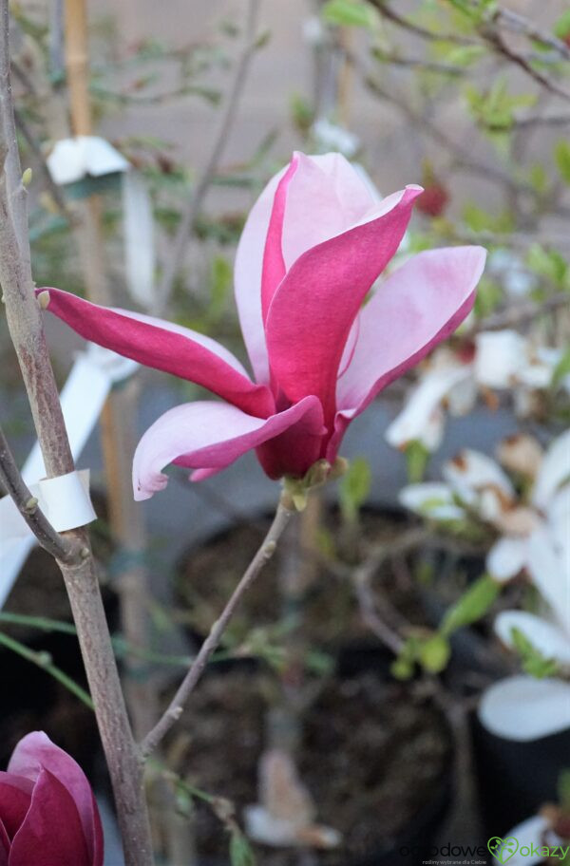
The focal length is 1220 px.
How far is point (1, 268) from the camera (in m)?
0.278
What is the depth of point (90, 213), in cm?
50.3
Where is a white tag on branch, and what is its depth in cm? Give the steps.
Position in the image: (134, 204)
Endpoints: (77, 136), (153, 301)
Size in pixels = √((153 - 77)² + (301 - 136)²) = 182 px
Real size ≈ 7.0 cm
Distance = focal length × real size / size in pixels = 1220 × 7.0 / 182 = 46.9 cm
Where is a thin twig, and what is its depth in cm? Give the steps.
Position in the image: (218, 630)
Endpoints: (144, 756), (287, 505)
Size in pixels = √((287 - 144)² + (756 - 505)²) = 289 px
Real size ≈ 7.4 cm
Distance = focal length × real size / size in pixels = 1220 × 7.4 / 289 = 31.2 cm
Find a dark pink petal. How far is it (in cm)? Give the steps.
Position in the image: (331, 301)
Endpoints: (283, 390), (408, 187)
Size in pixels = √((408 - 283)² + (390 - 187)²) = 238 px
Real size ≈ 5.7 cm
Distance = focal length × real size / size in pixels = 1220 × 5.7 / 238 = 29.2 cm
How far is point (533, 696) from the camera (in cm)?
50.5
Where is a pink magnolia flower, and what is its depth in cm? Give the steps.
Position in the image: (294, 328)
Endpoints: (134, 461), (480, 248)
Size in pixels = √((480 - 134)² + (461 - 248)²) = 406 px
Real size ≈ 10.1 cm
Distance = focal length × real size / size in pixels = 1220 × 10.1 / 406 = 30.3 cm
